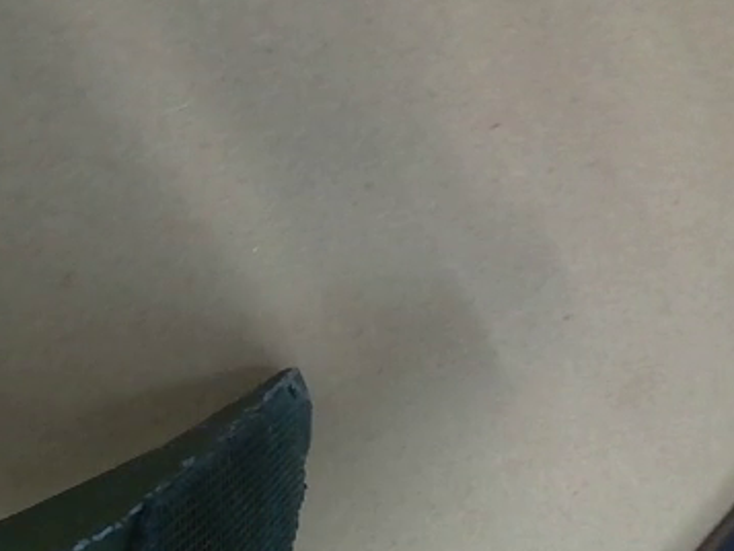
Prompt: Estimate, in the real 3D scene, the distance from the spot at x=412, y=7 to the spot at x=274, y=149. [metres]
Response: 0.039 meters

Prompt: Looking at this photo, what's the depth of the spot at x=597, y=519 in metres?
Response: 0.202 meters

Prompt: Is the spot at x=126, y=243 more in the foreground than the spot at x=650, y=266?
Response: yep

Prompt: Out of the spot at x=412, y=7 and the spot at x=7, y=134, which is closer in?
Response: the spot at x=7, y=134

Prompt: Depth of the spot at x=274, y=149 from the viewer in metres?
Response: 0.158 meters

